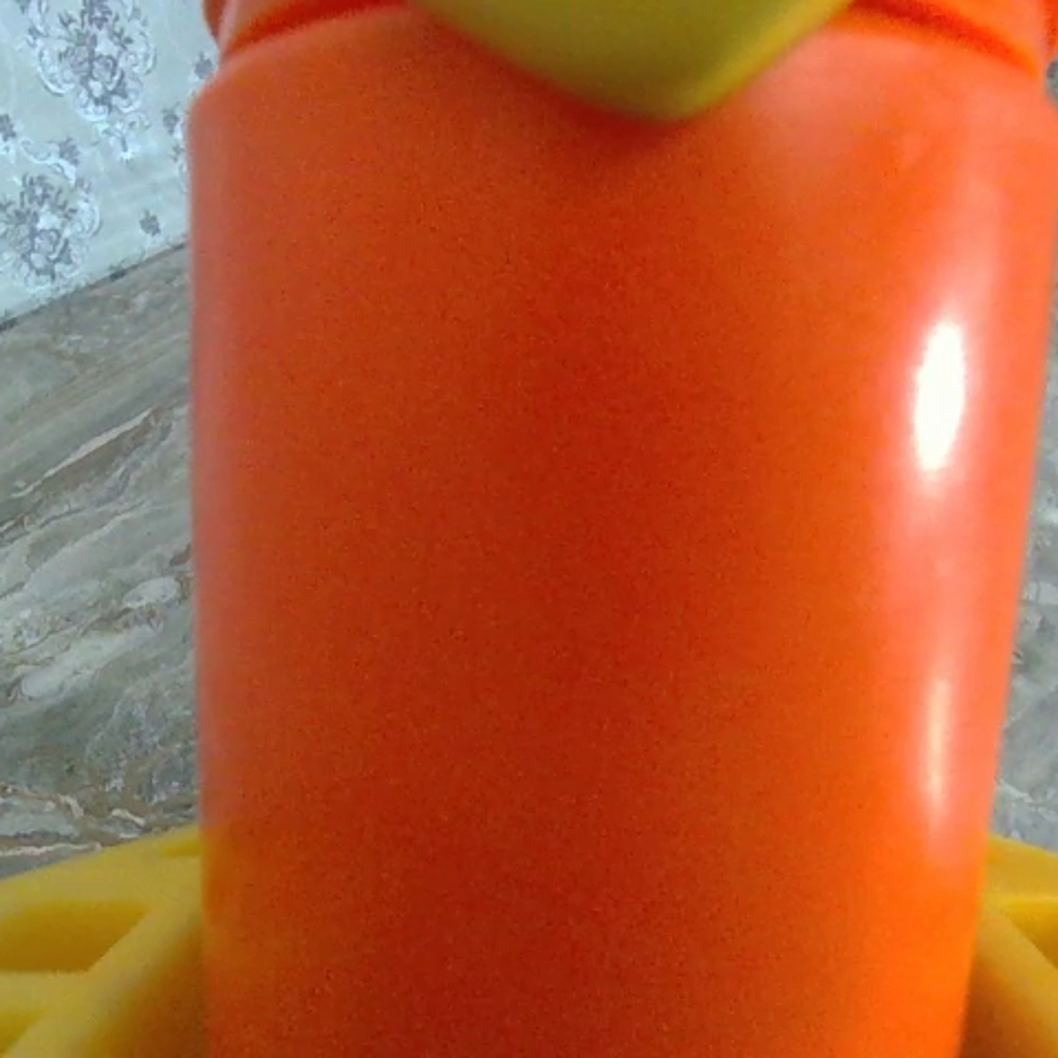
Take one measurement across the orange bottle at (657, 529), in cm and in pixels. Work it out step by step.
True size ≈ 5.3 cm
Opposite edges: (197, 529), (1023, 529)
Apparent size = 1023 - 197 = 826 px
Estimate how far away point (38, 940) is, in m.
0.07
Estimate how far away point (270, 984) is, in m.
0.05
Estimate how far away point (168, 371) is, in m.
0.38
